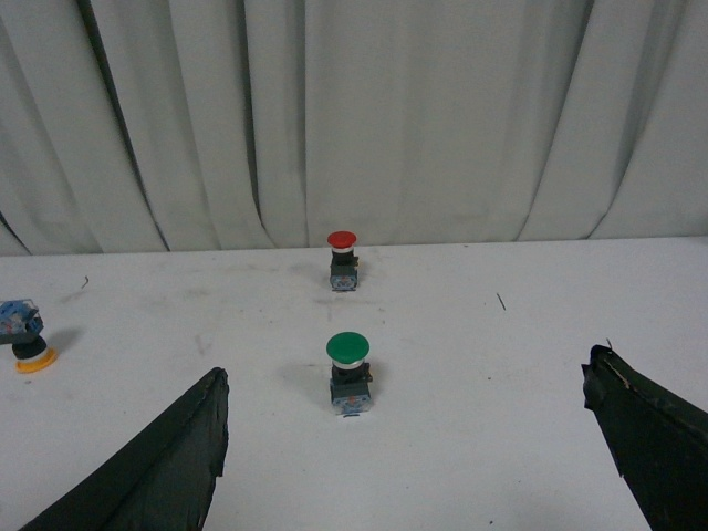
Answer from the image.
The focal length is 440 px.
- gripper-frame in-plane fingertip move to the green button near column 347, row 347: 1 centimetre to the left, 19 centimetres down.
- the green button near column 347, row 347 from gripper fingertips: 30 centimetres.
